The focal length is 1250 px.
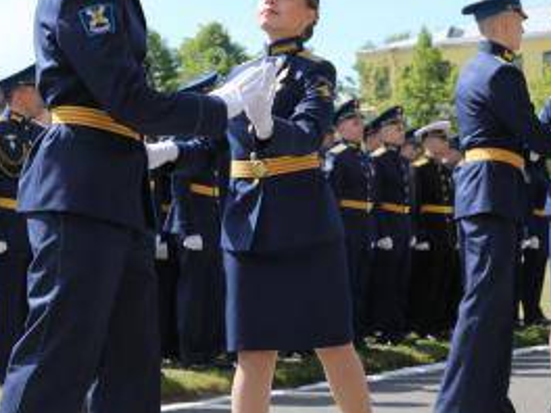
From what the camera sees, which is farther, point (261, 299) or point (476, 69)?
point (476, 69)

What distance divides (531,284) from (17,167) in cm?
731

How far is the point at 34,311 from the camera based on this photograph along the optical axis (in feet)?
13.4

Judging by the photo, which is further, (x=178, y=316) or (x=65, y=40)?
(x=178, y=316)

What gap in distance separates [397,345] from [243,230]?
766 cm

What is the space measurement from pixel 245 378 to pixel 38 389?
124 cm

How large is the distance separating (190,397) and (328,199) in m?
4.17

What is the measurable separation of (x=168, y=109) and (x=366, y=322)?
8.67 m

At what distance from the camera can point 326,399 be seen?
341 inches

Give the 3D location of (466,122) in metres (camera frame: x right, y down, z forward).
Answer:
(1.04, -0.46, 6.84)

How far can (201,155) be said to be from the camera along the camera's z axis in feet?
16.5

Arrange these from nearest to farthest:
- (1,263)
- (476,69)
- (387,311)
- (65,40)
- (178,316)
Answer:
(65,40)
(476,69)
(1,263)
(178,316)
(387,311)

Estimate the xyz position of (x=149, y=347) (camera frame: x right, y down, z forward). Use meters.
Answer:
(-0.45, 0.50, 4.44)

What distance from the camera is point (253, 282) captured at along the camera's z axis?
16.6 feet

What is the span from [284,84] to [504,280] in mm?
2227

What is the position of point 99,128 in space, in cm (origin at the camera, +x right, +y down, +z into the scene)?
(-59, -26, 415)

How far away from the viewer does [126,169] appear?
166 inches

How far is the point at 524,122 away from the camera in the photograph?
6620mm

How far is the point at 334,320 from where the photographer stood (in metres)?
5.02

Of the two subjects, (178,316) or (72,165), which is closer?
(72,165)

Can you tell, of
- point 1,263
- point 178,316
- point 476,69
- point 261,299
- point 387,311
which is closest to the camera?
point 261,299

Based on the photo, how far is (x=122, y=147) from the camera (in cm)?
420

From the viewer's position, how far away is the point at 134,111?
400cm
